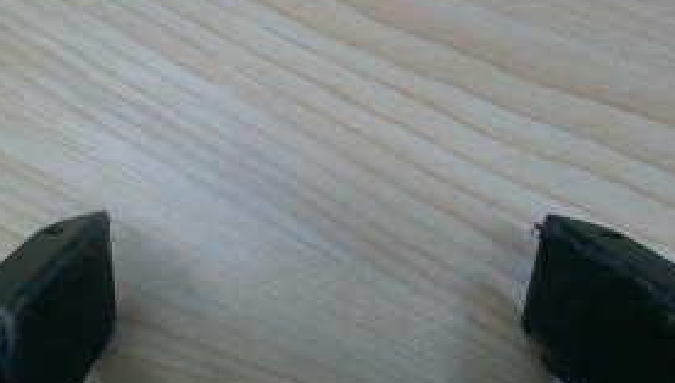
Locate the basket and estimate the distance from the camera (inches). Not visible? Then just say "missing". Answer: missing
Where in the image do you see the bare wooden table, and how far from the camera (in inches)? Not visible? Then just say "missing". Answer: x=300, y=76, 5.2 inches
